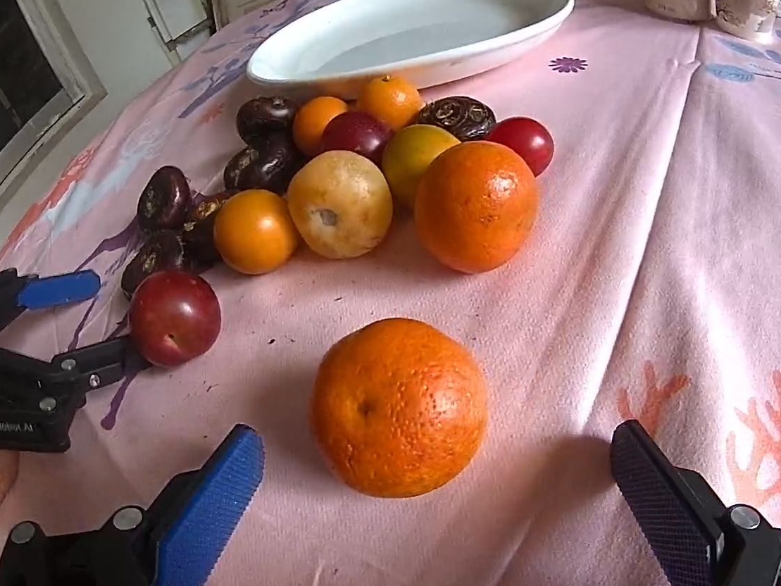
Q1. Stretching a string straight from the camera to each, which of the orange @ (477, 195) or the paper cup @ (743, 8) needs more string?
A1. the paper cup

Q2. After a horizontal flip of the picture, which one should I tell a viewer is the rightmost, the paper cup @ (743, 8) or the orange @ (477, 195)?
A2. the orange

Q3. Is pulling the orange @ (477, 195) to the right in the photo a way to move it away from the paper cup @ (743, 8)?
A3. no

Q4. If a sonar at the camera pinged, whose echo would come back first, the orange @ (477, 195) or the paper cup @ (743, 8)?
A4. the orange

